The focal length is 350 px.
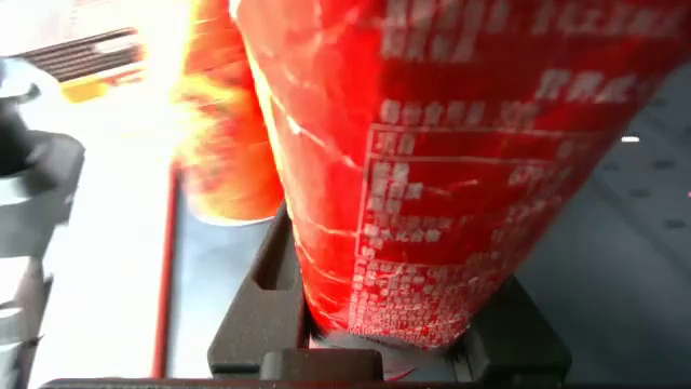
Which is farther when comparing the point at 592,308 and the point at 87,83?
the point at 87,83

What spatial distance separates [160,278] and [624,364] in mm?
273

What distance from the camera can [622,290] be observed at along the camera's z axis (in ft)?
0.693

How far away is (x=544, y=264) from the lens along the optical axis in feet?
0.736

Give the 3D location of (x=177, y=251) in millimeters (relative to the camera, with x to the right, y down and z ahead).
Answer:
(-112, 38, 238)

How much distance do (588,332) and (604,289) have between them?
33mm

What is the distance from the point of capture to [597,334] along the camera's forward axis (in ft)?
0.640

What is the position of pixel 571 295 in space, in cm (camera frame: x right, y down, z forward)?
(13.7, 6.1, 21.0)

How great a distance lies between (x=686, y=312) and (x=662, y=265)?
2.9cm

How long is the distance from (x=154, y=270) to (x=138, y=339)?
0.044m

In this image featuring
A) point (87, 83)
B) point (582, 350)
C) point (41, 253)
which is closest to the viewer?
point (582, 350)

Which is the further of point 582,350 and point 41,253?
point 41,253

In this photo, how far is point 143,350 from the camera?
204 mm

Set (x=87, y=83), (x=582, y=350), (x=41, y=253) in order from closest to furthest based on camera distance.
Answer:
1. (x=582, y=350)
2. (x=41, y=253)
3. (x=87, y=83)

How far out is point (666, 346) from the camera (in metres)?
0.190

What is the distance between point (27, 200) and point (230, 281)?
1.124 feet

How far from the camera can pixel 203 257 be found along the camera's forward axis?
23.4cm

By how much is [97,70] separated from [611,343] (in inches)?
32.39

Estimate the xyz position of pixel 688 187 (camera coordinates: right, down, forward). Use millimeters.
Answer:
(193, -4, 196)

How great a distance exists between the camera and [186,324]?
0.672 ft

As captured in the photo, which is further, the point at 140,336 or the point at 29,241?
the point at 29,241

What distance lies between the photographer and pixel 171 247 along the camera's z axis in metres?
0.239

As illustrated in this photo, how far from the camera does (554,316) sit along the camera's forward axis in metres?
0.202
